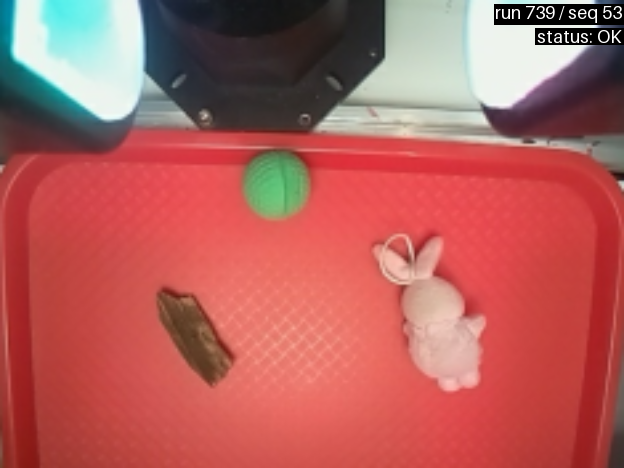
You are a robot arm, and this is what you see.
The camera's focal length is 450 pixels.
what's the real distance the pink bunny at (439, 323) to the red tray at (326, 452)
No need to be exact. ~129mm.
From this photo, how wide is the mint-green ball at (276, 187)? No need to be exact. ~43mm.
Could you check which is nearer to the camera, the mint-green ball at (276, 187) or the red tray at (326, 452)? The mint-green ball.
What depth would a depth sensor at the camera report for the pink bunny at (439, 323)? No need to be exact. ~297mm.
